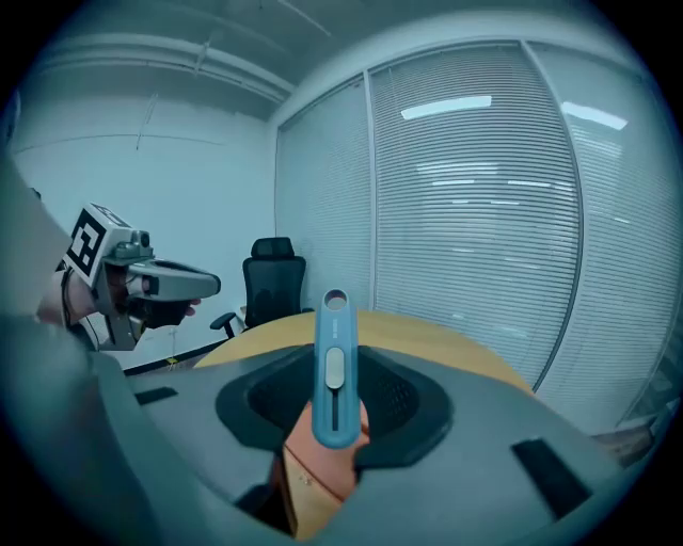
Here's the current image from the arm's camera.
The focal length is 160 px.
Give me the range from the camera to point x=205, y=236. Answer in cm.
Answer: 124.9 centimeters
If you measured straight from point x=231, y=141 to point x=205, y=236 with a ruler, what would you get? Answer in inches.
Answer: 41.5 inches
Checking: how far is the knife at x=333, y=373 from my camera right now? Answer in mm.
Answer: 95 millimeters
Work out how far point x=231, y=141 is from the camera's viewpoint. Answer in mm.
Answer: 1231 millimeters
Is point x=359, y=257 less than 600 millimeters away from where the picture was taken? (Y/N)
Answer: N
